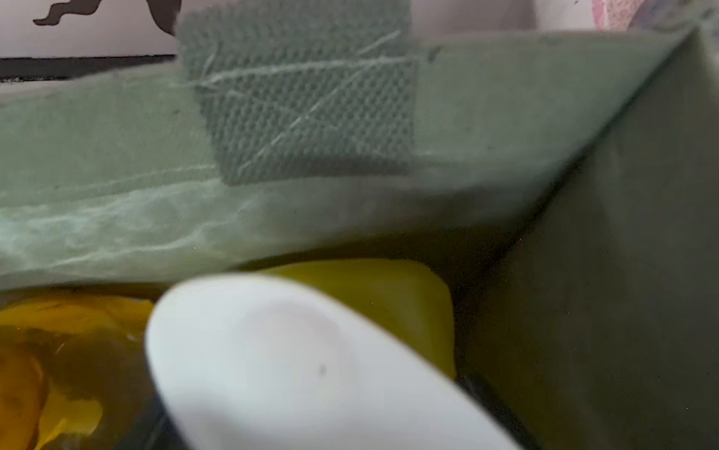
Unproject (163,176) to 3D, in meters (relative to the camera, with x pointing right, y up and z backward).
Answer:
(-0.044, 0.010, -0.104)

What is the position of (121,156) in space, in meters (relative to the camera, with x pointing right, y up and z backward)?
(-0.050, 0.013, -0.097)

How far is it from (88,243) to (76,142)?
1.78 inches

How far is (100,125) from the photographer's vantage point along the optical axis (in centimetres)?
8.9

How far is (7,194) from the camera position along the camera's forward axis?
103mm

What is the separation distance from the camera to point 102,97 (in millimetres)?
83

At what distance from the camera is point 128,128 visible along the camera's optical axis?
90 millimetres

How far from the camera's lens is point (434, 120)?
0.095m

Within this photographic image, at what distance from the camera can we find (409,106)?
0.301ft

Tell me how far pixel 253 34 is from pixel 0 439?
12.5 centimetres

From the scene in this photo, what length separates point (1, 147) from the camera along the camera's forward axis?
0.090m

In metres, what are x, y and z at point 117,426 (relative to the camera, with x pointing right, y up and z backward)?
(-0.075, -0.056, -0.155)

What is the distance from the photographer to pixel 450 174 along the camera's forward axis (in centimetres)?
11.3

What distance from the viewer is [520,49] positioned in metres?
0.082
